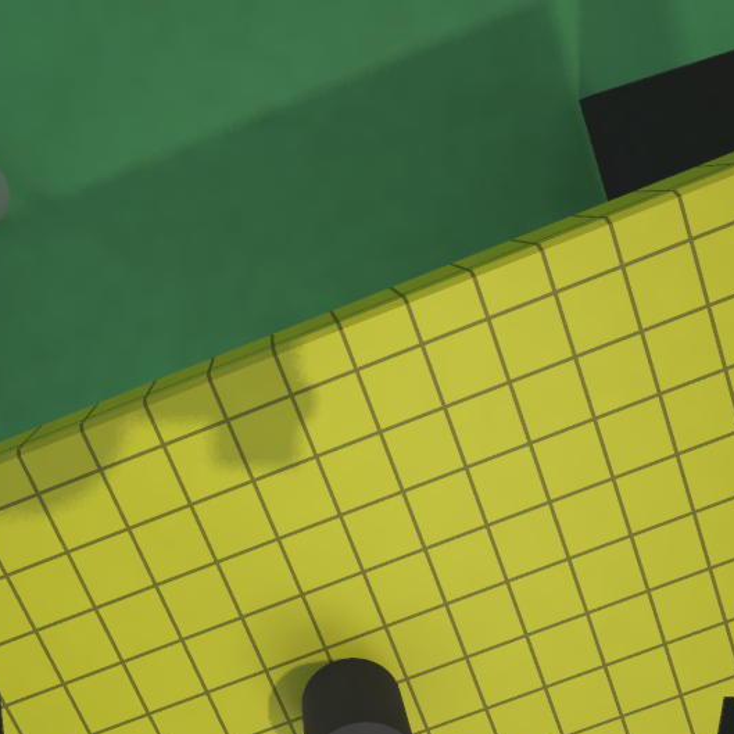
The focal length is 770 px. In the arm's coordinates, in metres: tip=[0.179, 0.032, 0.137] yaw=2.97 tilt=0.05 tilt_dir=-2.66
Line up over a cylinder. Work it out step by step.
Cylinder: pixel (354, 708)
Going straight down, the gripper lands at: (303, 419)
Error right in the picture ≈ 0.016 m
Error up in the picture ≈ -0.086 m
Picture right, in the arm's axes = (cos(yaw), sin(yaw)) = (cos(2.97), sin(2.97)) = (-0.985, 0.171)
Picture up, in the arm's axes = (-sin(yaw), cos(yaw)) = (-0.171, -0.985)
Move = error right × picture right + error up × picture up = 0.016 × (-0.985, 0.171) + (-0.086) × (-0.171, -0.985) = (-0.001, 0.087) m
Goal = tip + move = (0.179, 0.032) + (-0.001, 0.087) = (0.178, 0.119) m
Length of the move = √((-0.001)² + 0.087²) = 0.087 m
Lined up before the move (within 0.02 m)? 0.087 ≥ 0.02, so no
